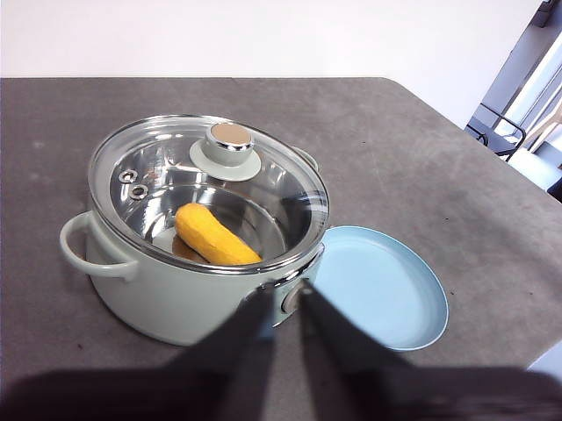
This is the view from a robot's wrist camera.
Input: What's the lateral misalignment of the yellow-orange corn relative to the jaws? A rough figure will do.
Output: 3 in to the left
